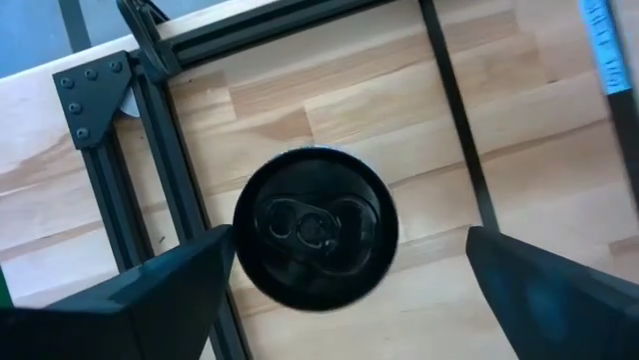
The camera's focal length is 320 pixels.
distance from camera to the point at (64, 81) (centimetres): 24.7
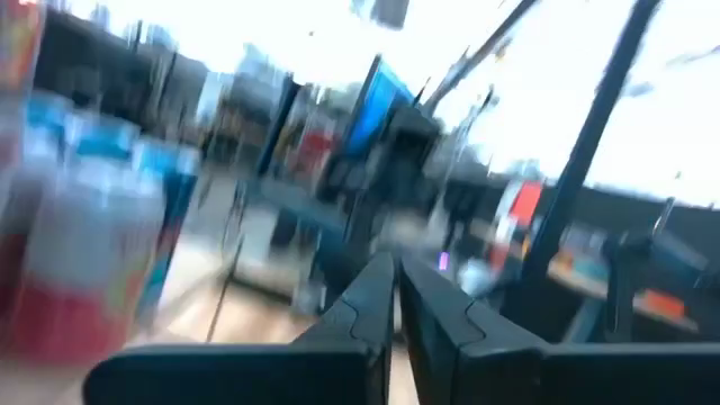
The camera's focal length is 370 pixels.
distance from camera to the point at (341, 72) (centimetres): 378.0
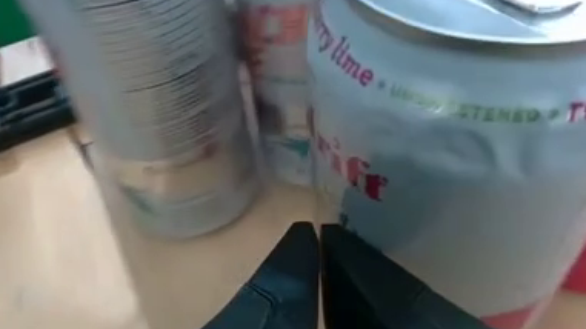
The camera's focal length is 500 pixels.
distance from camera to the point at (576, 114) (centimetres): 7.5
